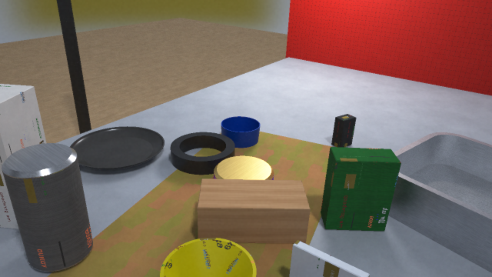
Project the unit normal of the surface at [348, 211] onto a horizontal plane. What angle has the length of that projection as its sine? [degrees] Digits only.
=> 90
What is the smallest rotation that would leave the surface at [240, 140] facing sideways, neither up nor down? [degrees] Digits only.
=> 4
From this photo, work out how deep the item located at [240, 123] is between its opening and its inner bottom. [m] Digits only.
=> 0.029
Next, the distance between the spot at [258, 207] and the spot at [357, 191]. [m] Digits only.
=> 0.120
